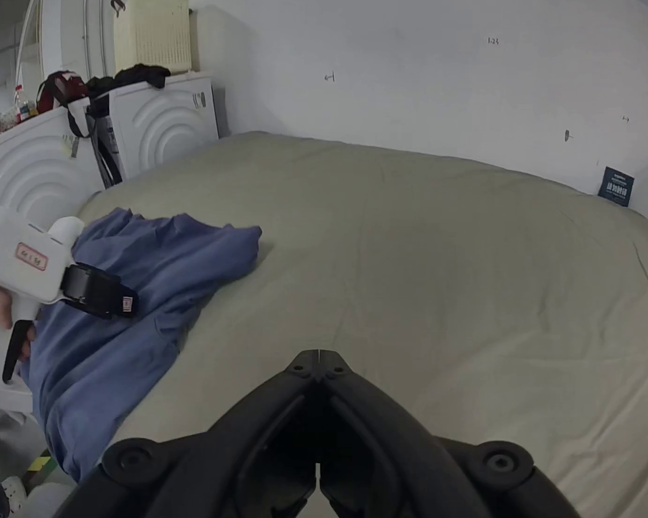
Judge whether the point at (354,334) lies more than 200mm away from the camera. yes
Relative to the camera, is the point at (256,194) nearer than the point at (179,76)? yes
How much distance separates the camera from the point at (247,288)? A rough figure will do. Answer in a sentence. The z-distance from the camera to the point at (247,288) is 337mm.
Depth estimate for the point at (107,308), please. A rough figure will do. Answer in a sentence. The point at (107,308) sits 246mm from the camera.
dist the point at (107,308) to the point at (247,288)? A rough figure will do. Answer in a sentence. The estimated distance from the point at (247,288) to the point at (107,308) is 183mm.
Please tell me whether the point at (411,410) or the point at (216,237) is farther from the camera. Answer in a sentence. Of the point at (411,410) and the point at (216,237), the one farther from the camera is the point at (216,237).
